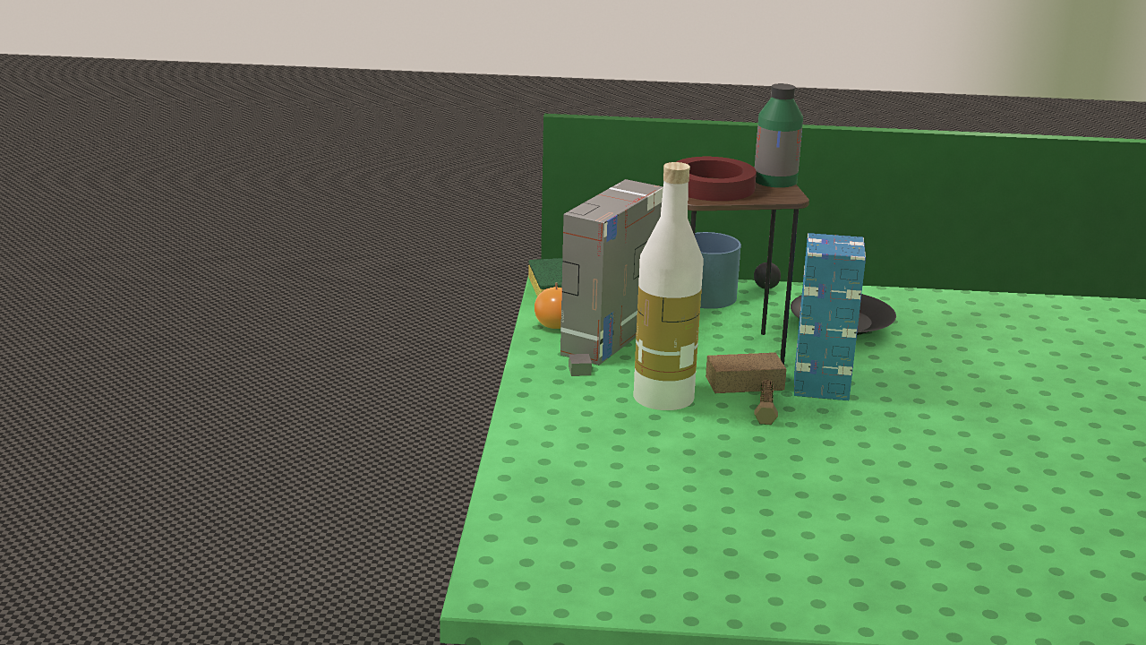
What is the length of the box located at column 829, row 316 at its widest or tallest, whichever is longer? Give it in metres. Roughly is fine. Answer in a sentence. It's about 0.2 meters long.
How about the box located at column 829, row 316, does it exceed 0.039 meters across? Yes
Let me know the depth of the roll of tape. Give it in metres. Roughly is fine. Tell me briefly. Approximately 1.8 meters.
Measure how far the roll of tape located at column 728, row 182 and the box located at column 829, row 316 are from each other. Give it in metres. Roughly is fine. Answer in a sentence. It's about 0.2 meters.
